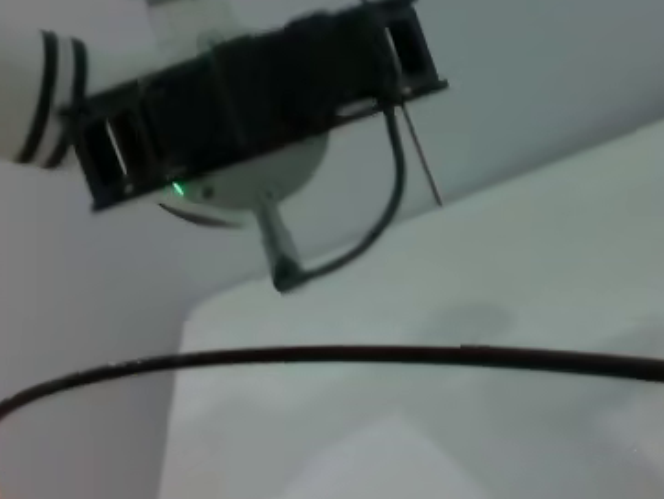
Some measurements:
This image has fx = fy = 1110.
estimated depth of the surface at (400, 171) (inches)	31.6
depth at the surface at (272, 316) (inches)	29.0
farther item, the surface at (622, 160) vs the surface at (310, 406)	surface at (622, 160)
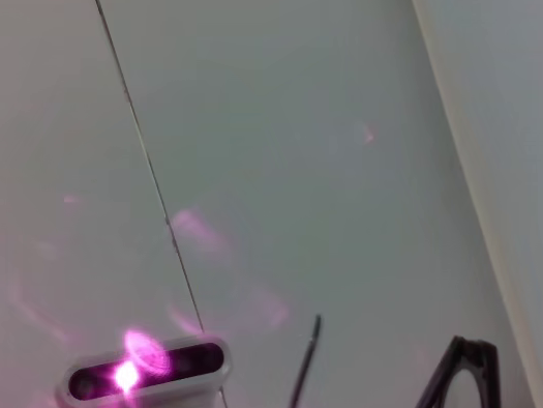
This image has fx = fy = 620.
estimated depth of the surface at (420, 192) (inches)	30.9
depth at the surface at (23, 158) (inches)	26.9
